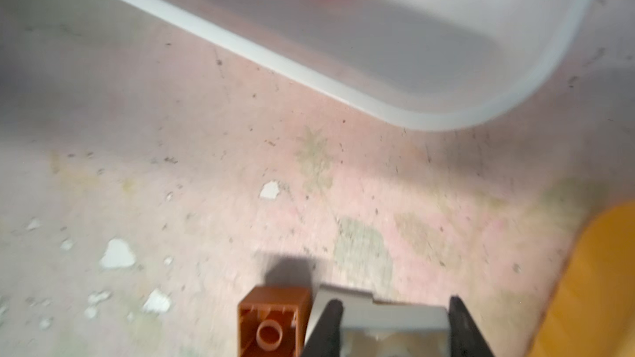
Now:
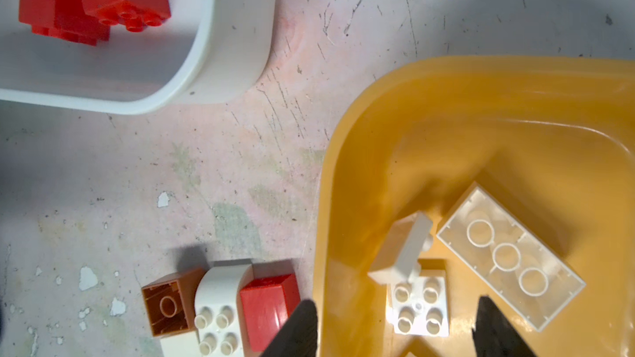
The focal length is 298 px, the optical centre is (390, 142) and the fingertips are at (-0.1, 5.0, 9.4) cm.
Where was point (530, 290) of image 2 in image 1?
out of view
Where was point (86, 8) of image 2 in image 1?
out of view
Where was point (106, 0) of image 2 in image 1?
out of view
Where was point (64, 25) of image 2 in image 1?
out of view
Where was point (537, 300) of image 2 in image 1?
out of view
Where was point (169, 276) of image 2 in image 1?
[263, 291]
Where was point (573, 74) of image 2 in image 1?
out of view
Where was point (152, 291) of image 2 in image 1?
[251, 311]
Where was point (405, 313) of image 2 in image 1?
out of view
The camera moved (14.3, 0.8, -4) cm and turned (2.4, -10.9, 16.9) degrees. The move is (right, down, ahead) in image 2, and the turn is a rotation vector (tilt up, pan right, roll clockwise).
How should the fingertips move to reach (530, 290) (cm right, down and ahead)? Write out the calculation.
Match in image 1: out of view, so can't triangulate
Depth ≈ 14.4 cm
Right of the camera ≈ 6.8 cm
Down from the camera ≈ 6.7 cm
From the fingertips = (right, down, depth) − fingertips = (6.8, 6.7, 14.4) − (-0.1, 5.0, 9.4) = (6.9, 1.7, 5.0) cm
Would the fingertips close on that exact spot? no
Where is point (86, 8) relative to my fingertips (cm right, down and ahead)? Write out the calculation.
Match in image 1: out of view, so can't triangulate
Depth ≈ 18.3 cm
Right of the camera ≈ -18.7 cm
Down from the camera ≈ -7.8 cm
From the fingertips = (right, down, depth) − fingertips = (-18.7, -7.8, 18.3) − (-0.1, 5.0, 9.4) = (-18.6, -12.8, 8.9) cm
Would the fingertips close on that exact spot? no
